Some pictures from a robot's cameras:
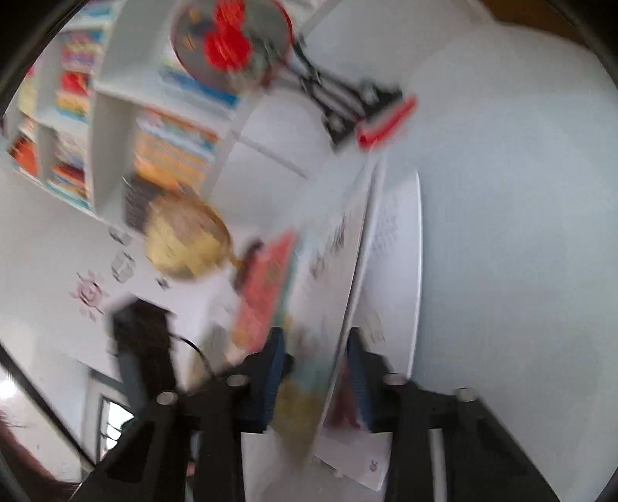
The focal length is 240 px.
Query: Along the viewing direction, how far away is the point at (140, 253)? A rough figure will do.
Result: 63 inches
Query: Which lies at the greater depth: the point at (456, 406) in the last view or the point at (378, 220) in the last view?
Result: The point at (378, 220) in the last view
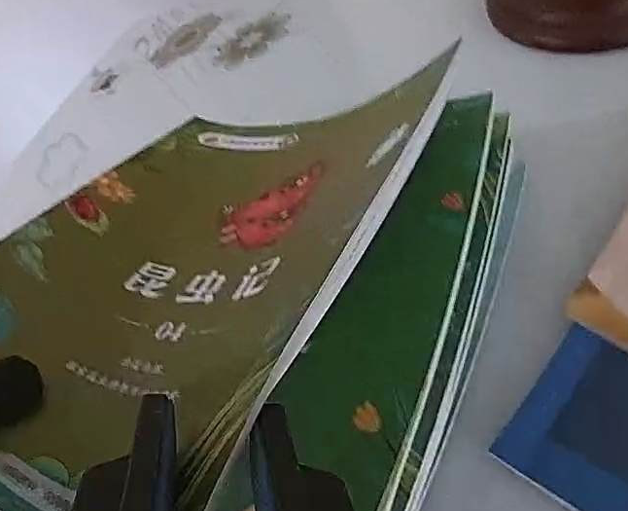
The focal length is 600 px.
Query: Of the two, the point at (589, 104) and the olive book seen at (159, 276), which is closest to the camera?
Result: The olive book seen at (159, 276)
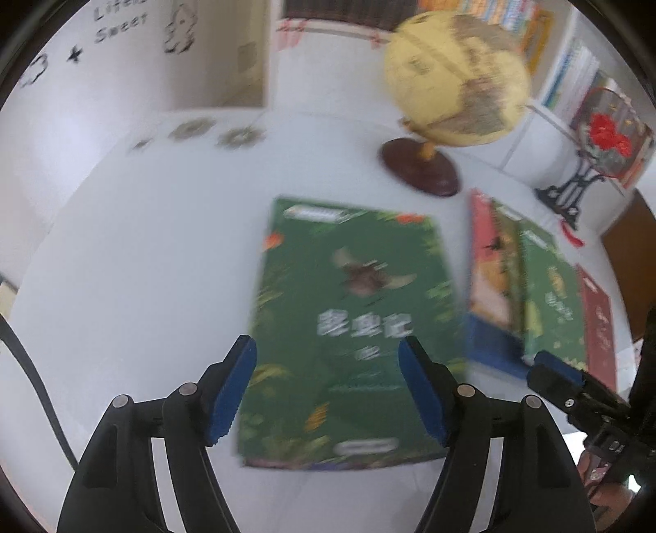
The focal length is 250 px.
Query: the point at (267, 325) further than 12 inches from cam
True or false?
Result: False
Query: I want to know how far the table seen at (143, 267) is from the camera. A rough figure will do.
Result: 8 inches
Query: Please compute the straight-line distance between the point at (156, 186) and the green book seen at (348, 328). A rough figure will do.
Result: 12 inches
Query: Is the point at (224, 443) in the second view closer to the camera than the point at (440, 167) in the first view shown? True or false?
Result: True
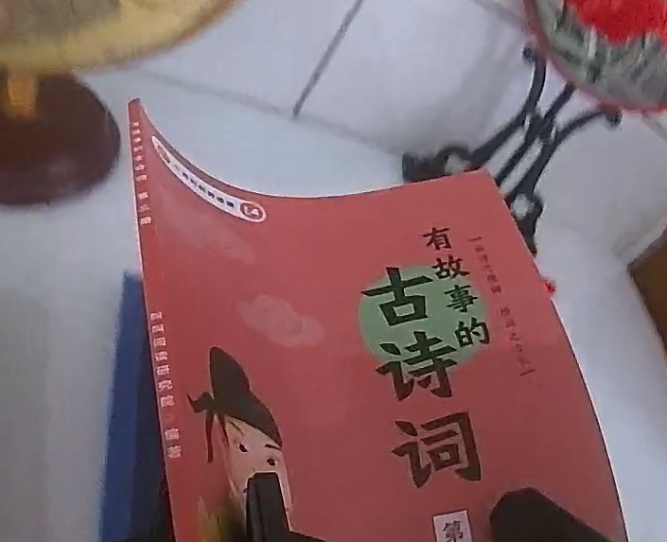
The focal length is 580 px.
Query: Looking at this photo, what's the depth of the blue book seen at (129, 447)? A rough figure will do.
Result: 9 inches
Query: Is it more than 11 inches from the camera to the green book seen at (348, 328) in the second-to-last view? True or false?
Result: False
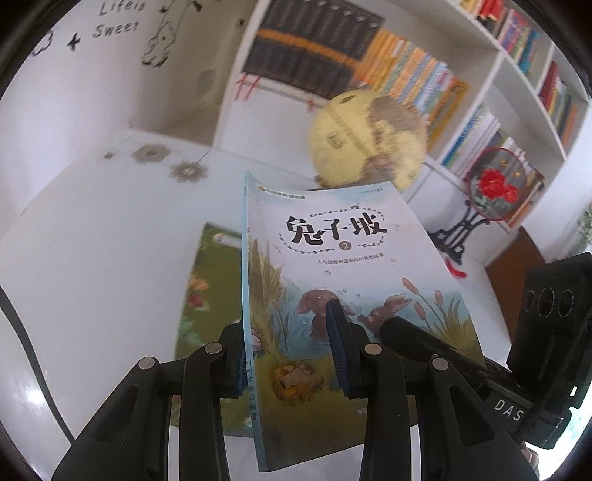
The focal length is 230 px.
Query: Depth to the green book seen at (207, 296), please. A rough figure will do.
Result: 8 inches
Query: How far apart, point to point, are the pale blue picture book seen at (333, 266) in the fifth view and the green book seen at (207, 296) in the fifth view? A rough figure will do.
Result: 5 inches
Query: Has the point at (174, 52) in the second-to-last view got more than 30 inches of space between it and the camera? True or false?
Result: False
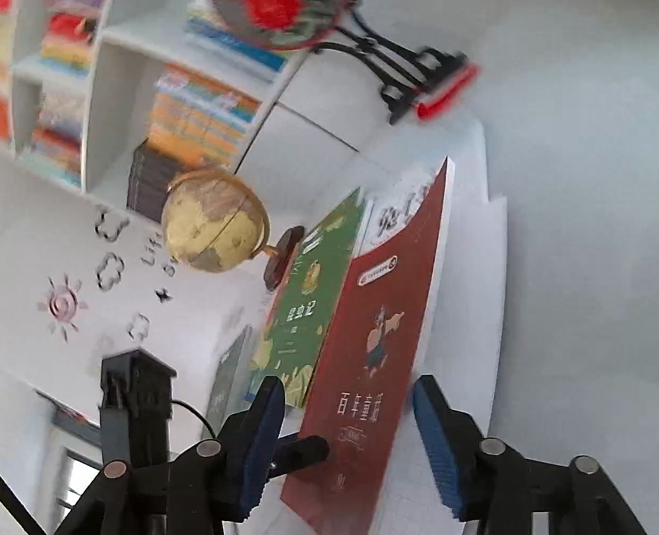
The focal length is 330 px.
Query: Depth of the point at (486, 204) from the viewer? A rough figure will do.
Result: 8 inches
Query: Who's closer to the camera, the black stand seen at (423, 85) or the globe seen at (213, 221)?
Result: The black stand
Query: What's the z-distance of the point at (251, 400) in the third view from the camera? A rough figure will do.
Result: 6 inches
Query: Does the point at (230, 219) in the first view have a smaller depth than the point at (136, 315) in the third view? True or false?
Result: False
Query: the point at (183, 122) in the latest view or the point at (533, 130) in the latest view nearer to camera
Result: The point at (533, 130) in the latest view
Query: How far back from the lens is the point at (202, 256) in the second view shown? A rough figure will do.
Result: 8 inches
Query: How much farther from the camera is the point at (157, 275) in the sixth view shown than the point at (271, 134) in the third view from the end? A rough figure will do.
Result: 55 inches
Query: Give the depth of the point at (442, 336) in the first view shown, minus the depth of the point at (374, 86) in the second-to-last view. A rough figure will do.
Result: -11 inches
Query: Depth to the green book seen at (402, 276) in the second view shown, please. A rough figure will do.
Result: 8 inches
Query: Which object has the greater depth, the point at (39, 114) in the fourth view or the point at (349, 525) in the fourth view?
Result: The point at (39, 114) in the fourth view
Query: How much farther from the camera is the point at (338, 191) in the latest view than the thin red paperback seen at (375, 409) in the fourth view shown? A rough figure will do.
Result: 14 inches
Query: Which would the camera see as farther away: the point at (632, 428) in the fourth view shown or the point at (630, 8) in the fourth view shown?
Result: The point at (632, 428) in the fourth view shown
